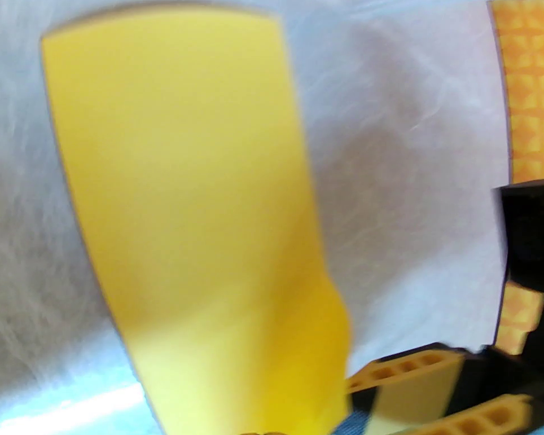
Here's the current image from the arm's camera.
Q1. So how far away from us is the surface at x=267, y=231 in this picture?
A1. Approximately 0.151 m.

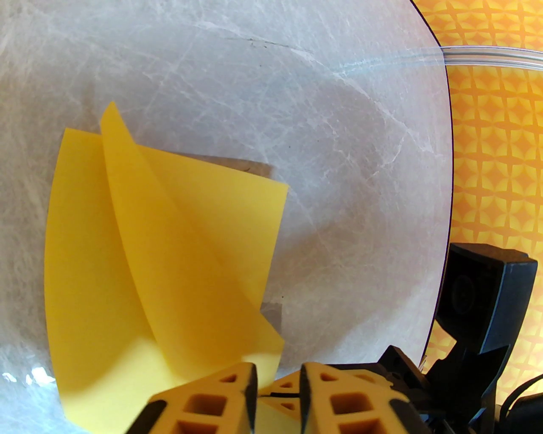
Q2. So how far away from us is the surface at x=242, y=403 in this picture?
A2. Approximately 0.064 m.

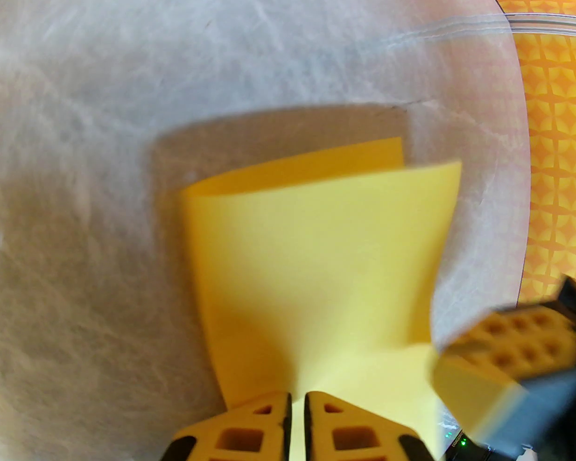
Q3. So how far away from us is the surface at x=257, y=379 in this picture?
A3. Approximately 0.084 m.

